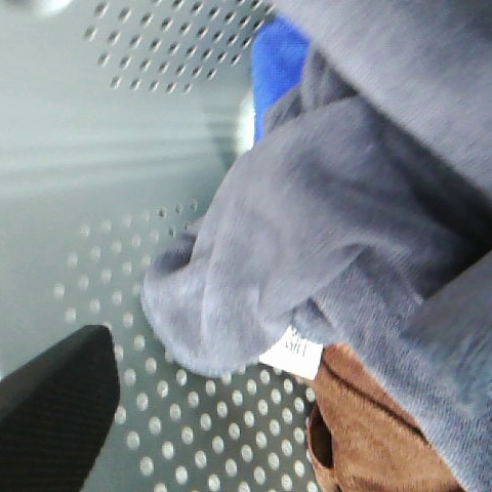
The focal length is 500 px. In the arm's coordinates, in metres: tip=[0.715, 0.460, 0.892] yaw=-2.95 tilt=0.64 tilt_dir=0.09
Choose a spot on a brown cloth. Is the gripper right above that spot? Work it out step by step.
Brown cloth: pixel (370, 441)
Going straight down, the gripper lands at: (410, 278)
Gap right in the picture: about -0.020 m
Gap up in the picture: about -0.088 m
Picture right, in the arm's axes = (cos(yaw), sin(yaw)) = (cos(-2.95), sin(-2.95)) = (-0.982, -0.190)
Picture up, in the arm's axes = (-sin(yaw), cos(yaw)) = (0.190, -0.982)
Move = gap right * picture right + gap up * picture up = -0.020 * (-0.982, -0.190) + (-0.088) * (0.190, -0.982) = (0.003, 0.090) m
Goal = tip + move = (0.715, 0.460) + (0.003, 0.090) = (0.718, 0.550) m
Length of the move = sqrt(0.003^2 + 0.090^2) = 0.090 m
Lined up (within 0.02 m)? 0.090 >= 0.02, so no
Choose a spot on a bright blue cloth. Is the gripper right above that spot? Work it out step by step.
Bright blue cloth: pixel (277, 62)
Going straight down, the gripper lands at: (410, 278)
Gap right in the picture: about -0.096 m
Gap up in the picture: about 0.067 m
Picture right, in the arm's axes = (cos(yaw), sin(yaw)) = (cos(-2.95), sin(-2.95)) = (-0.982, -0.190)
Picture up, in the arm's axes = (-sin(yaw), cos(yaw)) = (0.190, -0.982)
Move = gap right * picture right + gap up * picture up = -0.096 * (-0.982, -0.190) + 0.067 * (0.190, -0.982) = (0.107, -0.048) m
Goal = tip + move = (0.715, 0.460) + (0.107, -0.048) = (0.822, 0.412) m
Length of the move = sqrt(0.107^2 + (-0.048)^2) = 0.117 m
Lined up (within 0.02 m)? 0.117 >= 0.02, so no
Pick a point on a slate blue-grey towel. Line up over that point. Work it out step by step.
Slate blue-grey towel: pixel (392, 205)
Going straight down, the gripper lands at: (410, 278)
Gap right in the picture: about -0.007 m
Gap up in the picture: about 0.025 m
Picture right, in the arm's axes = (cos(yaw), sin(yaw)) = (cos(-2.95), sin(-2.95)) = (-0.982, -0.190)
Picture up, in the arm's axes = (-sin(yaw), cos(yaw)) = (0.190, -0.982)
Move = gap right * picture right + gap up * picture up = -0.007 * (-0.982, -0.190) + 0.025 * (0.190, -0.982) = (0.012, -0.023) m
Goal = tip + move = (0.715, 0.460) + (0.012, -0.023) = (0.727, 0.437) m
Length of the move = sqrt(0.012^2 + (-0.023)^2) = 0.026 m
Lined up before moving (within 0.02 m)? 0.026 >= 0.02, so no
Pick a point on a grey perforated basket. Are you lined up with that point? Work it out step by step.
Grey perforated basket: pixel (105, 153)
Going straight down, the gripper lands at: (410, 278)
Gap right in the picture: about -0.161 m
Gap up in the picture: about 0.023 m
Picture right, in the arm's axes = (cos(yaw), sin(yaw)) = (cos(-2.95), sin(-2.95)) = (-0.982, -0.190)
Picture up, in the arm's axes = (-sin(yaw), cos(yaw)) = (0.190, -0.982)
Move = gap right * picture right + gap up * picture up = -0.161 * (-0.982, -0.190) + 0.023 * (0.190, -0.982) = (0.162, 0.008) m
Goal = tip + move = (0.715, 0.460) + (0.162, 0.008) = (0.877, 0.468) m
Length of the move = sqrt(0.162^2 + 0.008^2) = 0.162 m
Lined up (within 0.02 m)? 0.162 >= 0.02, so no
